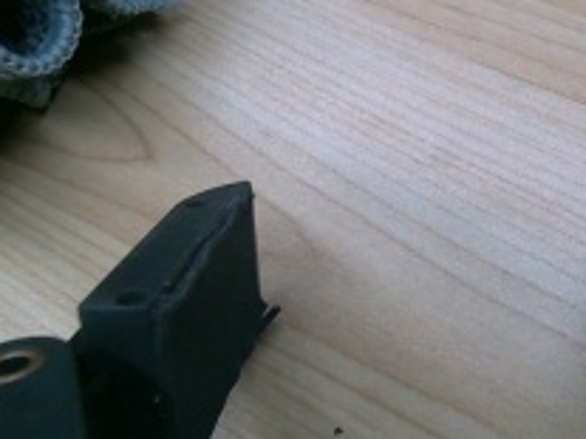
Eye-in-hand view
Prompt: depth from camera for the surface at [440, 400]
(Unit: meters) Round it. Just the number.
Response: 0.10

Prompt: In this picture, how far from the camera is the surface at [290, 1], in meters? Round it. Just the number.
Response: 0.14

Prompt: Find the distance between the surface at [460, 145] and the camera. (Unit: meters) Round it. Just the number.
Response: 0.12

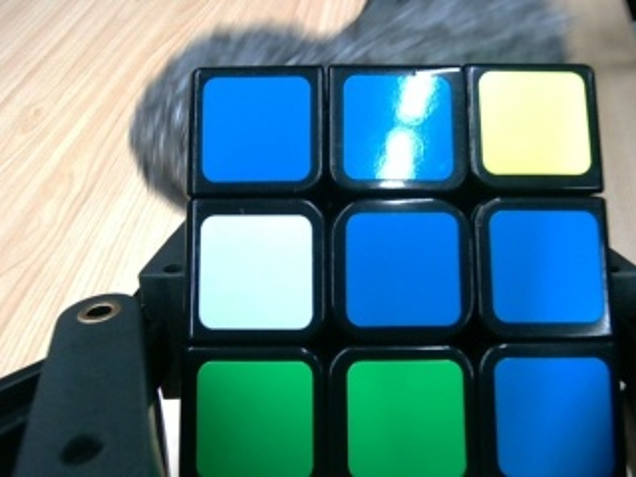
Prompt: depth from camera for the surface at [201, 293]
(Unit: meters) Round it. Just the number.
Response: 0.07

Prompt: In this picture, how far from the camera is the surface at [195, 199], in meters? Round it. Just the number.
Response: 0.07

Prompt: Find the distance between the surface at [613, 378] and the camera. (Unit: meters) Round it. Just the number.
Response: 0.06

